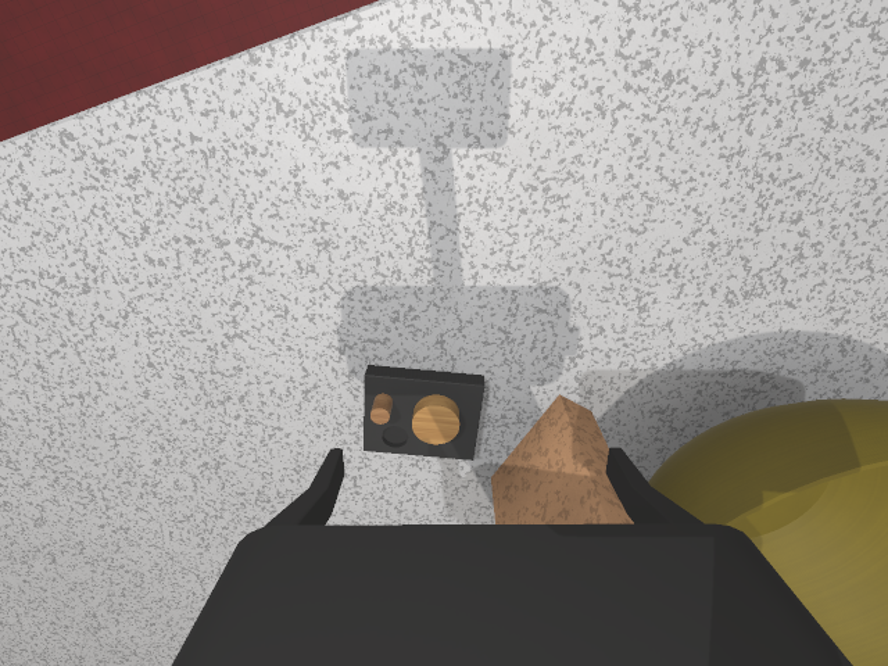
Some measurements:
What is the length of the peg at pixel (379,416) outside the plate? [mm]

14 mm.

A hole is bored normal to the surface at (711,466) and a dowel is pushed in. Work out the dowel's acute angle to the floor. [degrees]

17 deg.

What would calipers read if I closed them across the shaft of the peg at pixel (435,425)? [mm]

26 mm.

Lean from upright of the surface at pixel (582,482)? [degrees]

0 deg.

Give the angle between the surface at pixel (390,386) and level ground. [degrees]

1 deg.

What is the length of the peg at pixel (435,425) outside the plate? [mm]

10 mm.

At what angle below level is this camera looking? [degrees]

64 deg.

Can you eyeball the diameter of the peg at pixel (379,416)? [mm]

10 mm.

